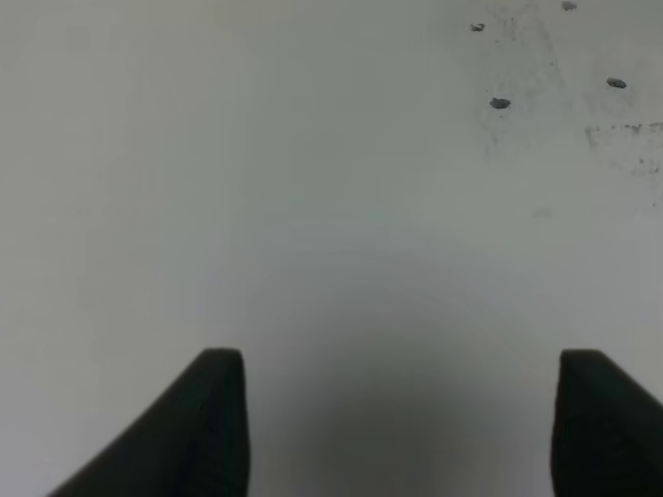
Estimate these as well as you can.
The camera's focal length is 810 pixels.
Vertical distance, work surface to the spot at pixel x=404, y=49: 0 mm.
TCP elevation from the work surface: 230 mm.
